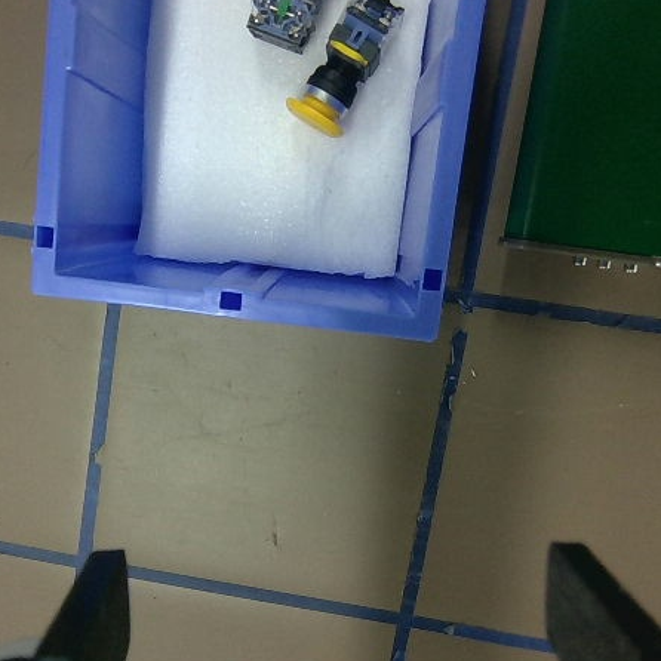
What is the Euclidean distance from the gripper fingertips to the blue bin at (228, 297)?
18.9 cm
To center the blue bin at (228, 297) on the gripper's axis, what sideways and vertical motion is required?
3.8 cm to the left and 4.7 cm up
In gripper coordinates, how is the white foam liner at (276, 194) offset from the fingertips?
1.6 cm to the left, 10.3 cm up and 28.3 cm forward
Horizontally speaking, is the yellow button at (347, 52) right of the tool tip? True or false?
True
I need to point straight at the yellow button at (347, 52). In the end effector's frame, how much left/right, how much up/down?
2.4 cm to the right and 17.8 cm up
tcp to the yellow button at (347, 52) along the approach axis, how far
24.5 cm
